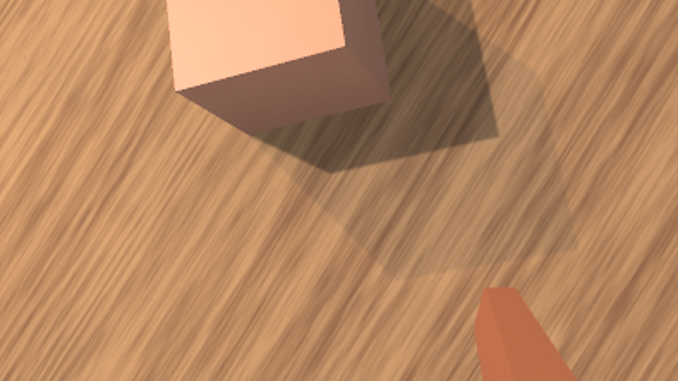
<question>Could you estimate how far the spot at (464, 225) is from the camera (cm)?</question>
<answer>20.1 cm.</answer>
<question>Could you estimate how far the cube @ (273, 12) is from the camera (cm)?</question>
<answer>18.0 cm.</answer>
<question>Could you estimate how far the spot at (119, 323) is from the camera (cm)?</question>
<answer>22.5 cm.</answer>
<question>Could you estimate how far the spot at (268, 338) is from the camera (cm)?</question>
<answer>21.1 cm.</answer>
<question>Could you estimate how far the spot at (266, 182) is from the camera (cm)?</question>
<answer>21.9 cm.</answer>
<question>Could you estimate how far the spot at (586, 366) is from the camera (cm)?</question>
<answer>18.7 cm.</answer>
